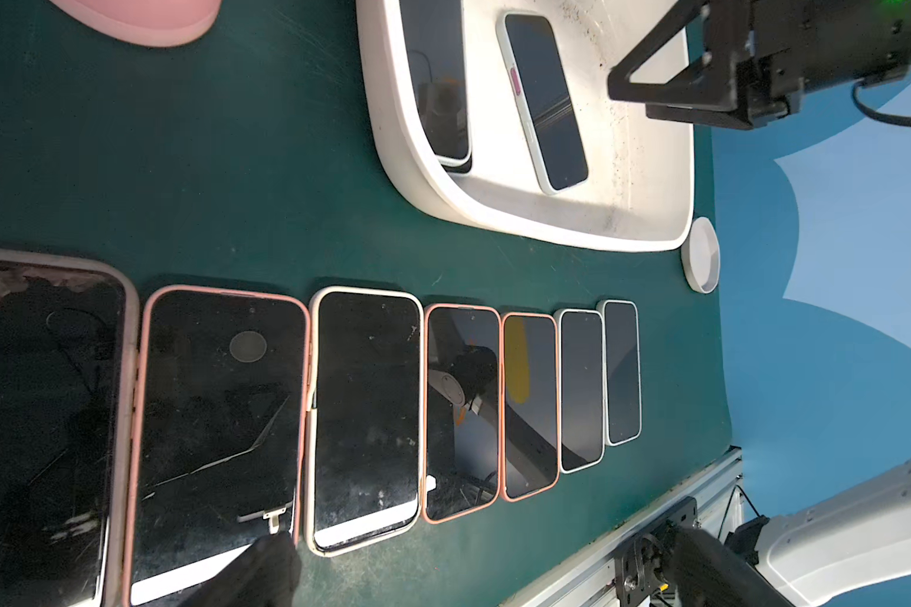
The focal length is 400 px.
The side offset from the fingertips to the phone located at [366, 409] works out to 8 cm left.
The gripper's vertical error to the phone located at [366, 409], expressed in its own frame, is 8 cm down.
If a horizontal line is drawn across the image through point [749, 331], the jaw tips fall below it.
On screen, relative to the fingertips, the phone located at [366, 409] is higher.
